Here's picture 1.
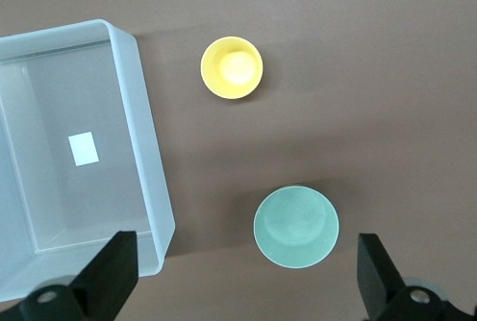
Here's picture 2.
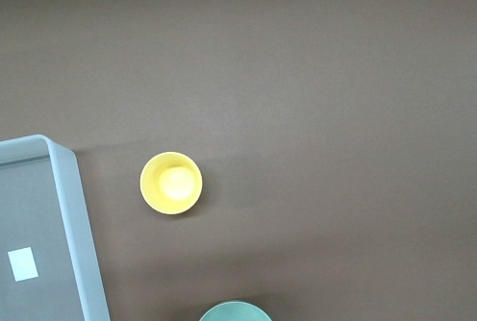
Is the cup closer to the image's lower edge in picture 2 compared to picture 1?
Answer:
yes
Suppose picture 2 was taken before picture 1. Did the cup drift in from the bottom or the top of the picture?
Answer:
the bottom
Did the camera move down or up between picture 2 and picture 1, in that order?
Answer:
down
